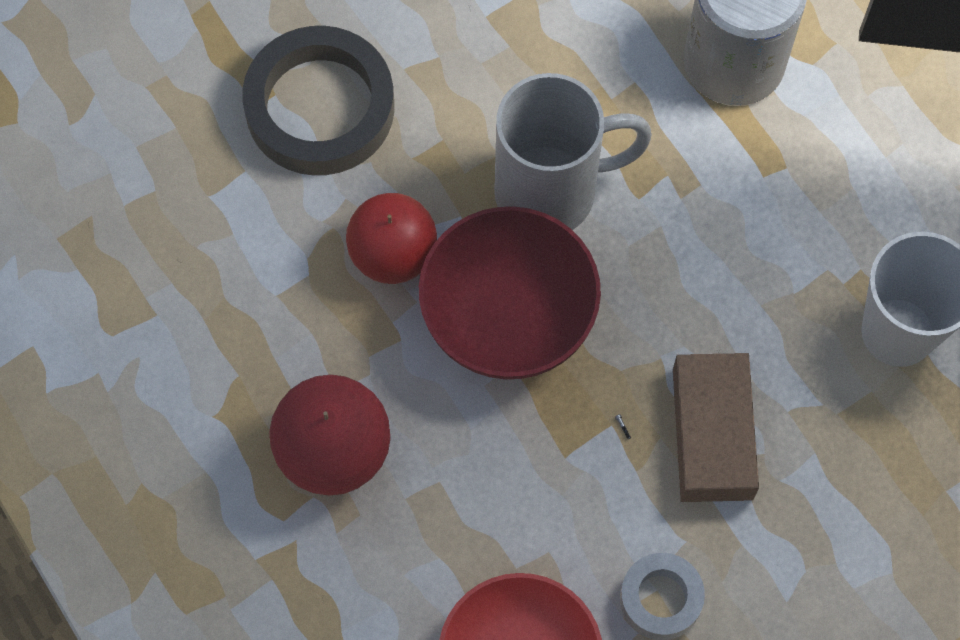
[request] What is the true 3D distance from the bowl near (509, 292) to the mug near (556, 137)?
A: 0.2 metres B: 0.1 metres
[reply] B: 0.1 metres
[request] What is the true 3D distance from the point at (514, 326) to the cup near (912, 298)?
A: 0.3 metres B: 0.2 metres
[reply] A: 0.3 metres
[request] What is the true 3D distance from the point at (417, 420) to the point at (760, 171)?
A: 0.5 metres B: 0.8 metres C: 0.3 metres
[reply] C: 0.3 metres
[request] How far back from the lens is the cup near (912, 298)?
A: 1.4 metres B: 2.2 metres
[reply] A: 1.4 metres
